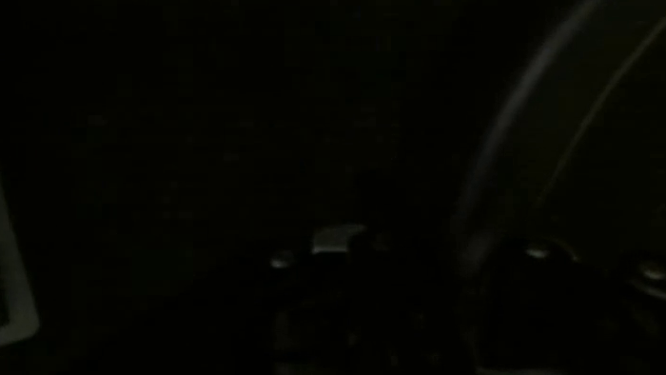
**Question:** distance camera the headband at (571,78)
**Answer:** 11.8 centimetres

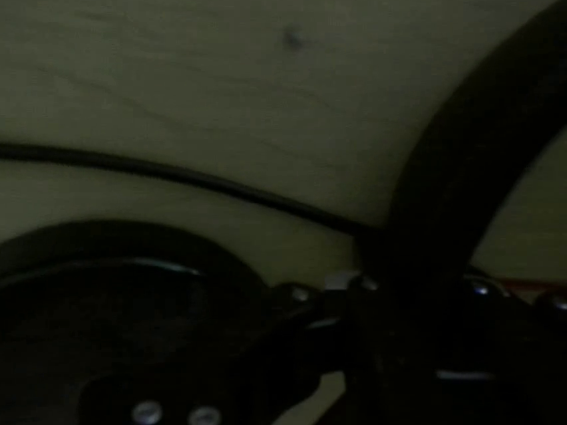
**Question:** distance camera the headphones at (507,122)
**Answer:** 11.0 centimetres

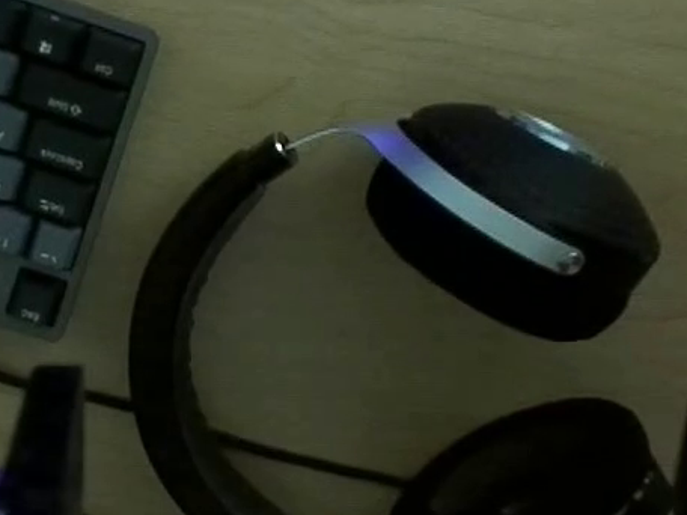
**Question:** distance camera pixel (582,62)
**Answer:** 47.7 centimetres

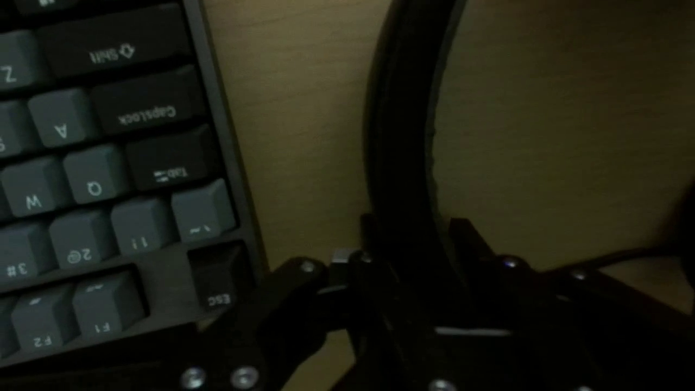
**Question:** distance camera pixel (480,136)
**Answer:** 16.7 centimetres

